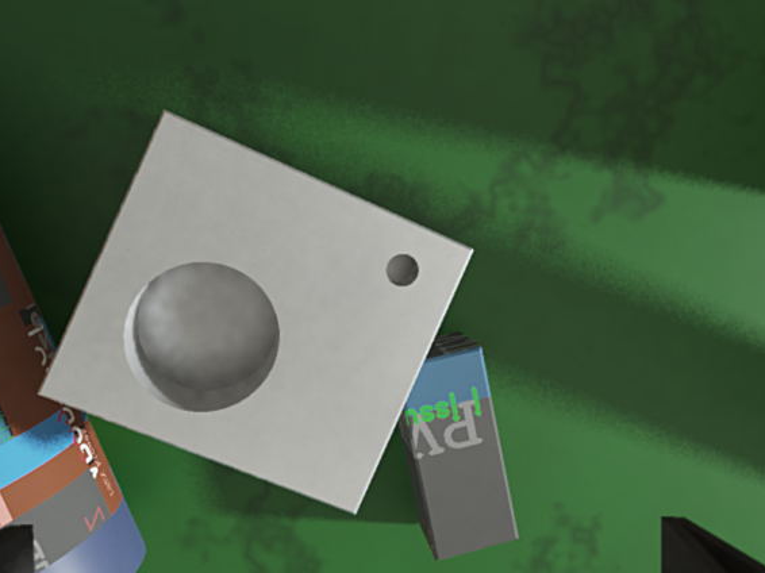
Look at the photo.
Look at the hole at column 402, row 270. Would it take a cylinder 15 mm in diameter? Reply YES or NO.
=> NO
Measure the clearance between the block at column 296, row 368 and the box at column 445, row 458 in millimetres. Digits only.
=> 6
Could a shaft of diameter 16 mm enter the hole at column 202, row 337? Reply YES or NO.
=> YES
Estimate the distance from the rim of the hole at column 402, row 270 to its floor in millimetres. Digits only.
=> 8
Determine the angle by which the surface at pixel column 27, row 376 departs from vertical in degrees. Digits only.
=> 26
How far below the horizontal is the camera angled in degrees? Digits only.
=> 80
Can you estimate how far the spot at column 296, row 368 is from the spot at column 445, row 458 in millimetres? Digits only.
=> 76
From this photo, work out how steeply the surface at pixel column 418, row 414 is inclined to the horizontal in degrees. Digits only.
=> 0
